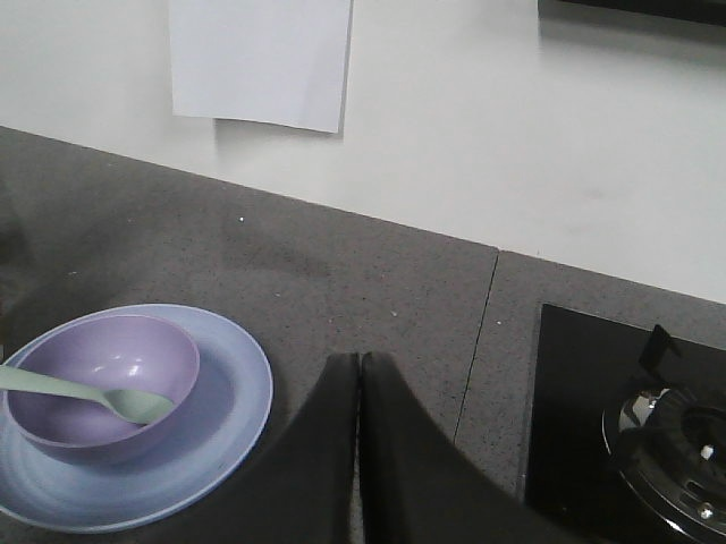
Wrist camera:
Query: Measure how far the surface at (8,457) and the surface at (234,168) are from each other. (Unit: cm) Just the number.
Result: 48.4
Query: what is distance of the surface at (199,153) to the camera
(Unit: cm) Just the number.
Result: 80.7
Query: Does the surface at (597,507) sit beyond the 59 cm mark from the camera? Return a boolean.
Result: False
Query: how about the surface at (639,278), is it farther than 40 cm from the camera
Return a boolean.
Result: True
